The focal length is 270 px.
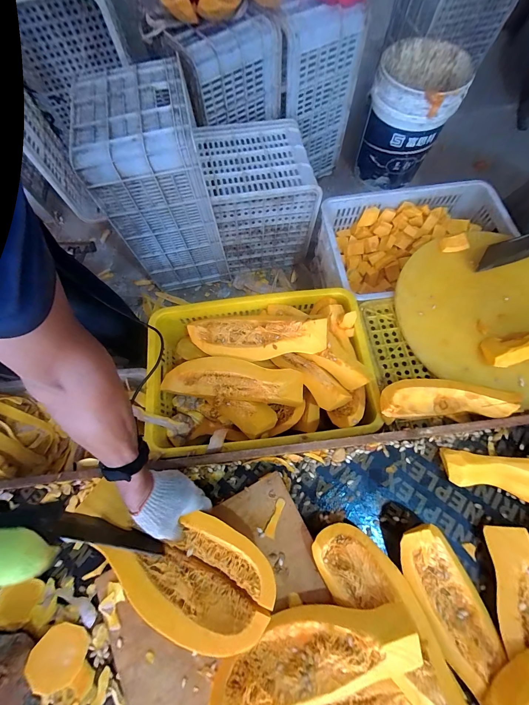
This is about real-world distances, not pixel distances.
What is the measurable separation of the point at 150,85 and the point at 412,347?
2.909 ft

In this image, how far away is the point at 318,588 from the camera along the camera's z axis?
467mm

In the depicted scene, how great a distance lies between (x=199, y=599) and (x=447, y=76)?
64.17 inches

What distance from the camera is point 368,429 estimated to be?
58.4 cm

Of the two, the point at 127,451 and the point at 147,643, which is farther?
the point at 147,643

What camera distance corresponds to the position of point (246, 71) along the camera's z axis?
0.76 metres

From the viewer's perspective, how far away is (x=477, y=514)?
515 millimetres

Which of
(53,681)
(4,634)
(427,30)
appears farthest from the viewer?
(427,30)

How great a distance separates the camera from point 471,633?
0.43m

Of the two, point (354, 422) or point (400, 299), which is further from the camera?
point (400, 299)

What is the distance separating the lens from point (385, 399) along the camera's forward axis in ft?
1.76

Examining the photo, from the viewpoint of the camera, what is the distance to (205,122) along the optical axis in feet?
2.64

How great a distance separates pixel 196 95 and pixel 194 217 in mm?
343

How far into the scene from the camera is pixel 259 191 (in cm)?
74.2

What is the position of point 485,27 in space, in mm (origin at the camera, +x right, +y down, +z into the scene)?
(850, -1252, 1046)

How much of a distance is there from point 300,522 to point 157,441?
0.37 m

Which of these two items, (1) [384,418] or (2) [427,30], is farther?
(2) [427,30]

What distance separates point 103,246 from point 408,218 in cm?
114.4

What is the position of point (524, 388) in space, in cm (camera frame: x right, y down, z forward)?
(56.9, 8.0, 59.6)

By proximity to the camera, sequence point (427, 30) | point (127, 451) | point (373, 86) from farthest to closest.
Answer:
1. point (427, 30)
2. point (373, 86)
3. point (127, 451)

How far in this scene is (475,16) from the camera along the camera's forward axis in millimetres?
992

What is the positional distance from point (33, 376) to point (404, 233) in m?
0.93

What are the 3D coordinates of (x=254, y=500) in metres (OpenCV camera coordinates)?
(-0.019, 0.283, 0.518)
